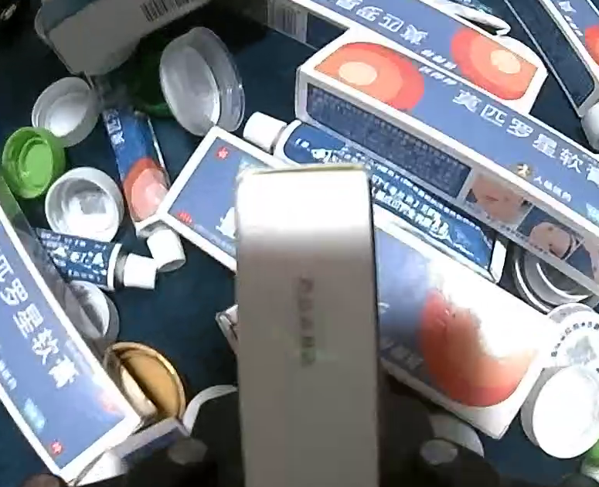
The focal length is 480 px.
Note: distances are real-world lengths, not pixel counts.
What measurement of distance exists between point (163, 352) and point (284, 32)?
0.146 meters

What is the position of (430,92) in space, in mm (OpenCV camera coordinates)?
(44, -52, 152)

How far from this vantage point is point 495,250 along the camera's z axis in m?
0.155

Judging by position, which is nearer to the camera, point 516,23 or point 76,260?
point 76,260

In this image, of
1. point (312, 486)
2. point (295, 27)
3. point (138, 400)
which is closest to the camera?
point (312, 486)

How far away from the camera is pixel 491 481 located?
0.223 feet

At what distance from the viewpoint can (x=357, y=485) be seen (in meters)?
0.061

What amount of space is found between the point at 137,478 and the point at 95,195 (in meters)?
0.124

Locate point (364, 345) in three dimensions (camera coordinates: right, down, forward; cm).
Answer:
(0.9, 1.4, 6.3)

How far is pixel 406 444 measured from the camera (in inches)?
3.27

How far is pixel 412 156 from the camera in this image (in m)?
0.156

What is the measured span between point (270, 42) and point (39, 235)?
0.128 metres

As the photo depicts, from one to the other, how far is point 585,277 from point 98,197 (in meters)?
0.182

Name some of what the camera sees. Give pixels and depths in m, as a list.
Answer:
- white box (308, 358): 0.063 m

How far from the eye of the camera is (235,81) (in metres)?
0.175

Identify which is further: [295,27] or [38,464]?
[295,27]

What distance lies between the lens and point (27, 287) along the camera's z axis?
13.8cm

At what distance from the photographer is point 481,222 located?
15.8 centimetres
